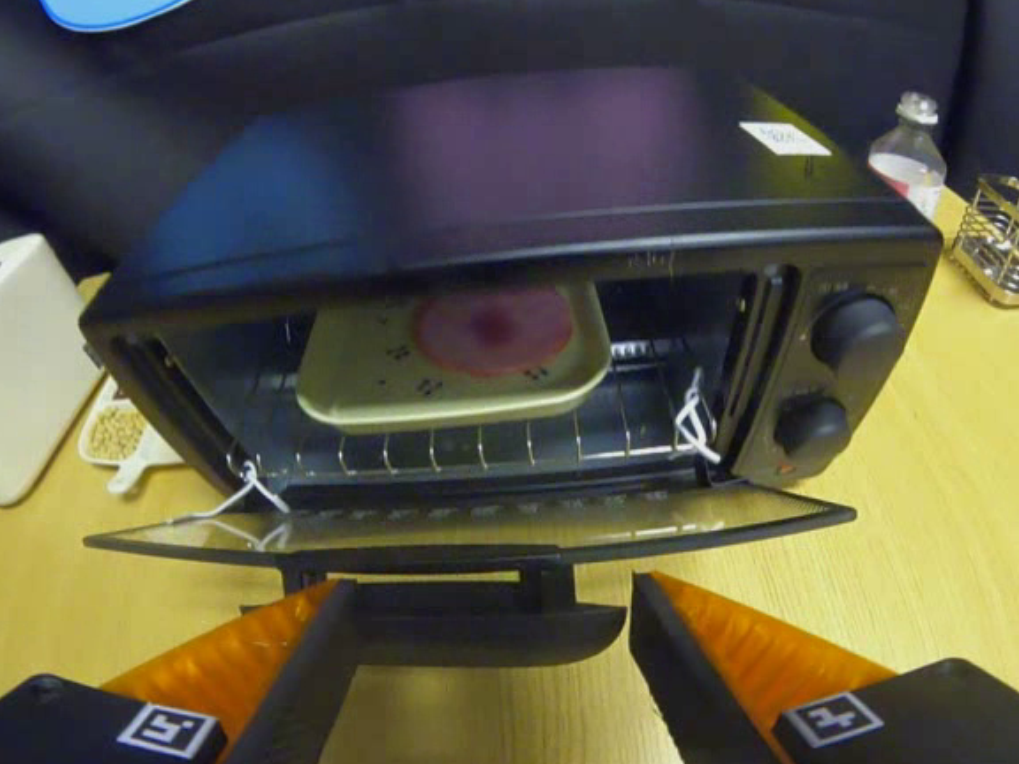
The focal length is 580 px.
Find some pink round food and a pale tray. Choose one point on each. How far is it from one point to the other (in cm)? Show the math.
Pink round food: pixel (498, 324), depth ≈ 33.0 cm
Pale tray: pixel (374, 382), depth ≈ 31.0 cm
Offset in the image plane ≈ 7.7 cm
Depth offset = 33.0 − 31.0 = 2.0 cm
Straight-line distance = √(offset in the image plane² + depth offset²) = √(7.7² + 2.0²) = 8.0 cm
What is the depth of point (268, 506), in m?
0.291
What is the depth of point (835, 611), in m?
0.240
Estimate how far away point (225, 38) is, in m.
0.525
